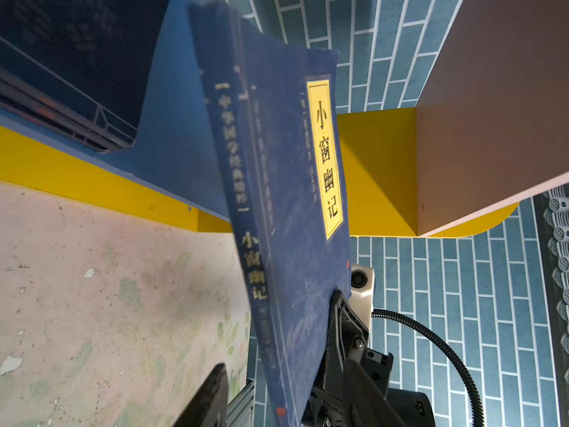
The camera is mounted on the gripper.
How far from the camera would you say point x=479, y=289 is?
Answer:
About 67.2 centimeters.
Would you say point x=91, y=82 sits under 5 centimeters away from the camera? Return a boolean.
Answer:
False
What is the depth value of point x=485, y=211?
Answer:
20.4 centimeters from the camera.
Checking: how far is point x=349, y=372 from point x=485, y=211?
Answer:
My estimate is 19.9 centimeters.
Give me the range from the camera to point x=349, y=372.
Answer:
About 8.2 centimeters.
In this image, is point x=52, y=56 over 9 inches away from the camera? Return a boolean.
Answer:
False
